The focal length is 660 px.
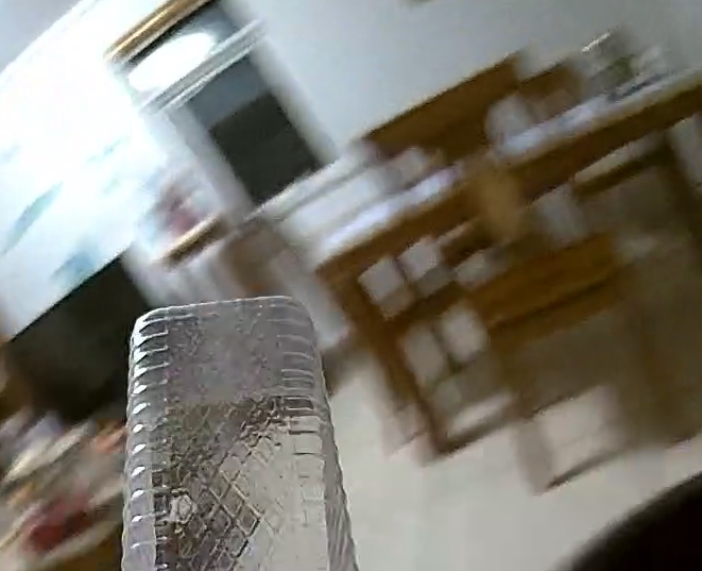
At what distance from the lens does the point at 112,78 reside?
366.6cm

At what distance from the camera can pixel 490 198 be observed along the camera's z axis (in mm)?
1532

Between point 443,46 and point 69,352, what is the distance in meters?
2.802

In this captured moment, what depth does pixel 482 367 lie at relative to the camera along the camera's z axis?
272.0 cm

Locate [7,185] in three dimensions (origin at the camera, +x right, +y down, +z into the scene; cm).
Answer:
(-217.1, -76.9, 388.8)

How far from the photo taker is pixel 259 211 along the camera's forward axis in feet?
12.467

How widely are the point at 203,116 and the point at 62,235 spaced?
1187 mm

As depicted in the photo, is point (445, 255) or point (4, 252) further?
point (4, 252)

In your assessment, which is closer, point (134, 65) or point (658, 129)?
point (658, 129)

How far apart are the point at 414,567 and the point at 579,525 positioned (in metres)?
0.461

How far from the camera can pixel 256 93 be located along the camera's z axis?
3.676 m

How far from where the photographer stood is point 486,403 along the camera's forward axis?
7.742 ft

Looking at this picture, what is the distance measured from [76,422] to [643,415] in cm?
332.8

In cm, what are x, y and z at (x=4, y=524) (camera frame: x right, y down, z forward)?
(-145.9, 95.8, 236.2)

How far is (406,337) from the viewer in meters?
2.236

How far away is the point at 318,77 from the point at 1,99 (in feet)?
6.610

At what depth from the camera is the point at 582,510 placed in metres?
1.496

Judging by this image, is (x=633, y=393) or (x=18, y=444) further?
(x=18, y=444)

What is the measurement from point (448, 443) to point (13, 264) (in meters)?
3.222

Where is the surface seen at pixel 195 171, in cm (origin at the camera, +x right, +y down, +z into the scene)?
(-87.2, -68.9, 376.2)

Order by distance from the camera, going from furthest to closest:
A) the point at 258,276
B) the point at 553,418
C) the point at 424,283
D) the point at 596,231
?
1. the point at 258,276
2. the point at 424,283
3. the point at 553,418
4. the point at 596,231

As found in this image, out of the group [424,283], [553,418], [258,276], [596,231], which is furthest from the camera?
[258,276]

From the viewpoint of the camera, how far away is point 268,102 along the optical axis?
3.682 metres
